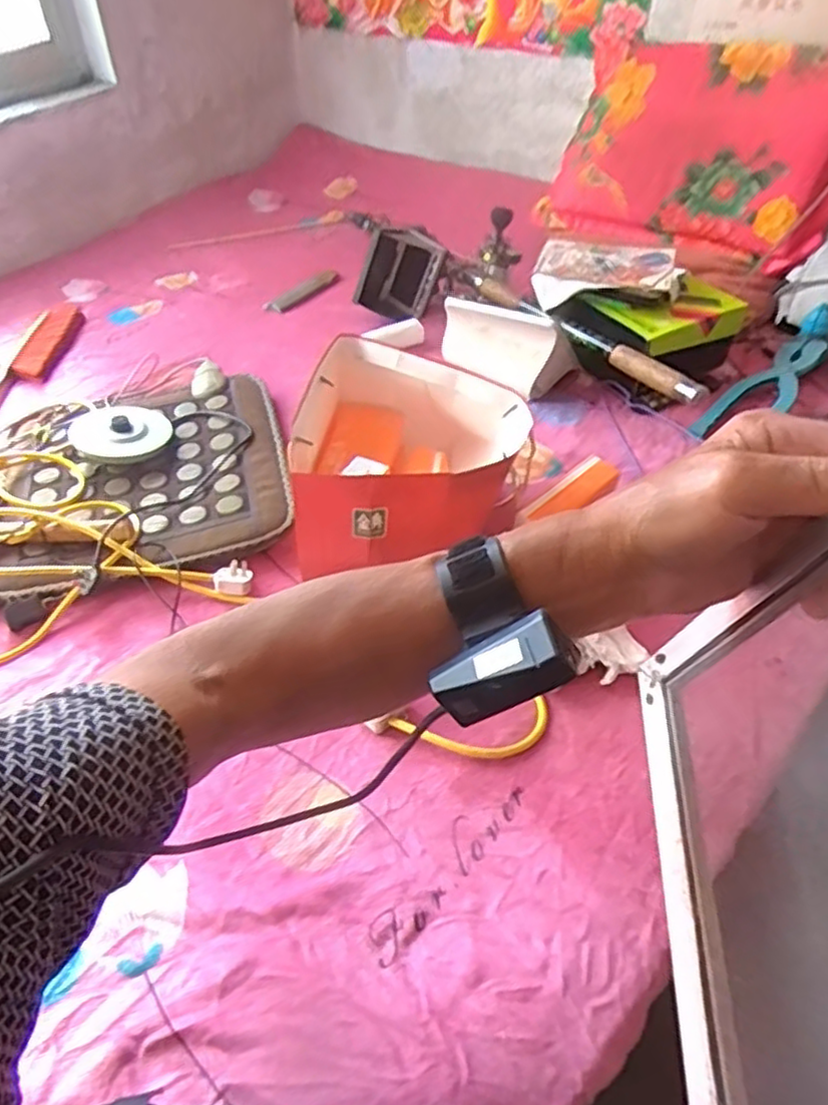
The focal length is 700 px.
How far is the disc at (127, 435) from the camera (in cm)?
113.4
